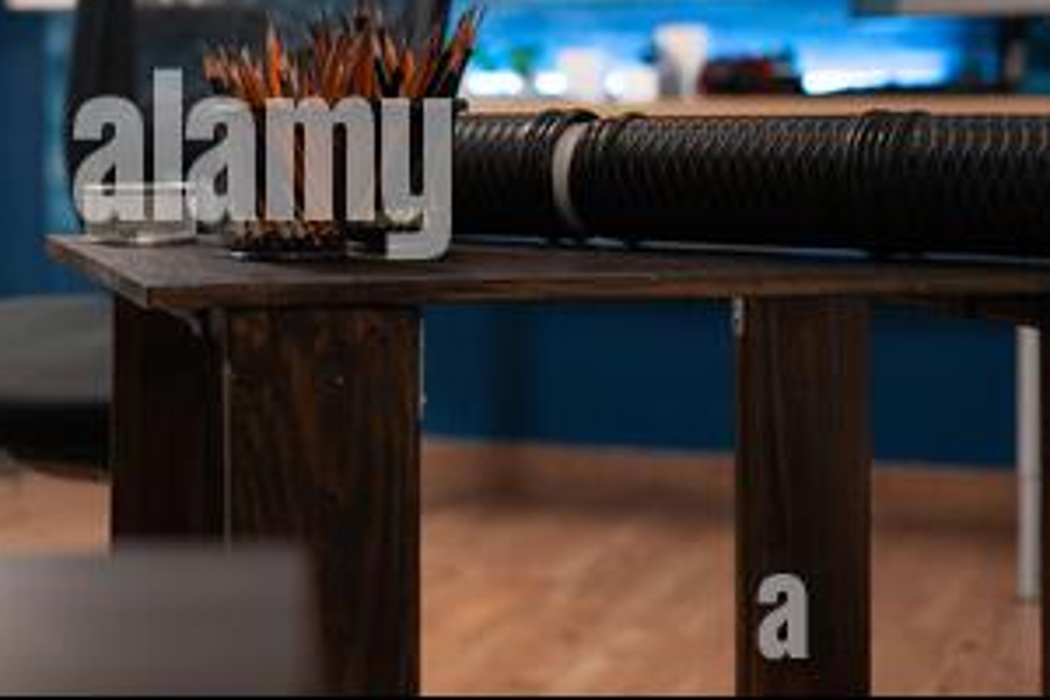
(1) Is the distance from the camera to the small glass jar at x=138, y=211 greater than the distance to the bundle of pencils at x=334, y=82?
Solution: Yep
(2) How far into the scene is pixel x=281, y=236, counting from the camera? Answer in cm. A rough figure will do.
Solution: Around 228 cm.
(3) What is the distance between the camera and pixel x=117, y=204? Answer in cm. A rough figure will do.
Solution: Maybe 259 cm.
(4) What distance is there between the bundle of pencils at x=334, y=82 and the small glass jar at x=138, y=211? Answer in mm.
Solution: roughly 403 mm
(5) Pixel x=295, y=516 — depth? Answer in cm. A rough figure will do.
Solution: 210 cm from the camera.
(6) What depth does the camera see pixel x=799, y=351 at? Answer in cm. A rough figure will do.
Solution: Maybe 232 cm.
